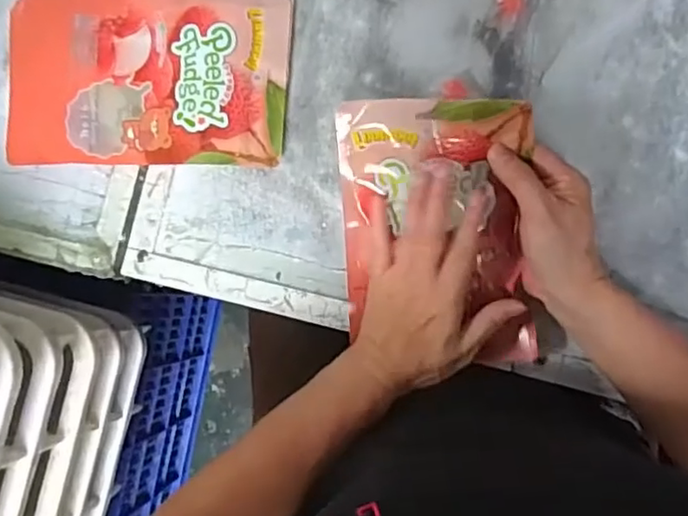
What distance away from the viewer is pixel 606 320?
42.8 cm

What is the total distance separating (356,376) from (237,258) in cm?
15.9

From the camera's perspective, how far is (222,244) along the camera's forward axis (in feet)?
1.825

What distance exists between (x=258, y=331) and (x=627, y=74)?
43.8cm

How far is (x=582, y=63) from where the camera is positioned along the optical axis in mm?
517

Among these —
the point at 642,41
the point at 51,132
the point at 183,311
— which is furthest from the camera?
the point at 183,311

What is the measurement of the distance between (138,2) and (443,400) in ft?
1.456

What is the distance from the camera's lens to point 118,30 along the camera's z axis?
1.833 ft

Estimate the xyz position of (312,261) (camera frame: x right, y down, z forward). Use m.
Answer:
(-0.028, 0.002, 0.544)

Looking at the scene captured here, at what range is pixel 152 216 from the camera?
1.857 ft

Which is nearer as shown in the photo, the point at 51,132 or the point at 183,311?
the point at 51,132

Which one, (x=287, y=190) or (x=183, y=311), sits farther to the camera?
(x=183, y=311)

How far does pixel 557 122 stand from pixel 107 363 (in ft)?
1.698

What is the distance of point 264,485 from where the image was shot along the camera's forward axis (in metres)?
0.436

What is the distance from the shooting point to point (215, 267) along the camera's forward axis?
556mm

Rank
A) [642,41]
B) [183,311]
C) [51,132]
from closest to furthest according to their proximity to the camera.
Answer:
1. [642,41]
2. [51,132]
3. [183,311]

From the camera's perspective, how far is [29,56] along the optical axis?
57.4 centimetres

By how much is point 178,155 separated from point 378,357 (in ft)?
0.817

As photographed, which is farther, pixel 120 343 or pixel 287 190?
pixel 120 343

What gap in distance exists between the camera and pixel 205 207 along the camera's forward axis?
561mm

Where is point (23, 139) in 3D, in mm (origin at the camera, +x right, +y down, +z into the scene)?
(-303, -112, 575)

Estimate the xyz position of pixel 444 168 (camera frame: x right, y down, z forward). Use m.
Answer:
(0.076, -0.068, 0.458)

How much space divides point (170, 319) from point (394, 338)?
60.7 centimetres
